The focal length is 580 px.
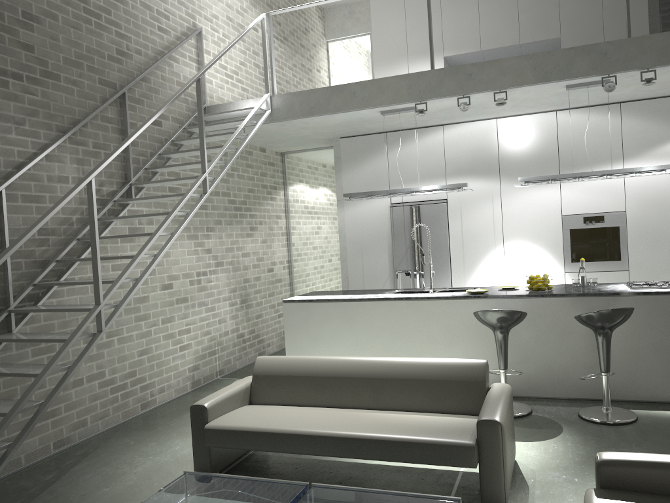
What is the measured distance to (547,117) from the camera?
7057mm

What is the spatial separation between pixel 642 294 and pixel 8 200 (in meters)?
5.29

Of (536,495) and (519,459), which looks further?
(519,459)

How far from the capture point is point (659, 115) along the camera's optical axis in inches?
261

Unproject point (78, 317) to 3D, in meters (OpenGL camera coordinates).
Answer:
(-2.23, -0.57, -5.04)

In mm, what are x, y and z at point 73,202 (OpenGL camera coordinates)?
(-2278, 425, -5056)

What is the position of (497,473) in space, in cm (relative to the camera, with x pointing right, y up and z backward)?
(92, -126, -329)

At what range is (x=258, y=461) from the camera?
14.1ft

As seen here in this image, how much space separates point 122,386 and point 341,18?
819 centimetres

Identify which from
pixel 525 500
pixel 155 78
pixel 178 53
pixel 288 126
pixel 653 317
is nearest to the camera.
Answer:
pixel 525 500

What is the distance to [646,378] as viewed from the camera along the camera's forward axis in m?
5.10

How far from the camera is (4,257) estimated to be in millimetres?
3352

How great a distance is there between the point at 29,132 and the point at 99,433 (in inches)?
104

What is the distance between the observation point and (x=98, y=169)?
4.08m

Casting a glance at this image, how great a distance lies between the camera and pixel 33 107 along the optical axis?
4705mm

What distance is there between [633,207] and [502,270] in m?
1.66

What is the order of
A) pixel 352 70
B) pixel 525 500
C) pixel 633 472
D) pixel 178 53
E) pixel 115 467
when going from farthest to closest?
pixel 352 70
pixel 178 53
pixel 115 467
pixel 525 500
pixel 633 472

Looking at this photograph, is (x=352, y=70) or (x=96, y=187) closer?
(x=96, y=187)

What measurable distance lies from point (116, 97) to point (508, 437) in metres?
4.53

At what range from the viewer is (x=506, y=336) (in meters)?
5.06

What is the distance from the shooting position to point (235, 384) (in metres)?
4.43

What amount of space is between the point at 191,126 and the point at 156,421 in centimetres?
334
